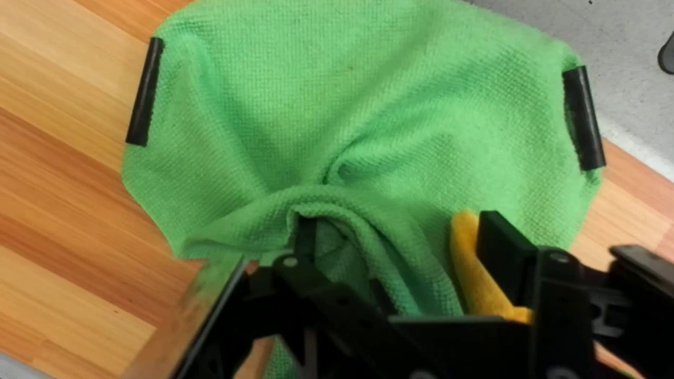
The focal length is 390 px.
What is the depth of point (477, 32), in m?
0.16
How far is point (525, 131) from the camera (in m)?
0.17
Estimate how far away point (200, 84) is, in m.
0.17
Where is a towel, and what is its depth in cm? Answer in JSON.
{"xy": [295, 105], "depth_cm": 17.2}
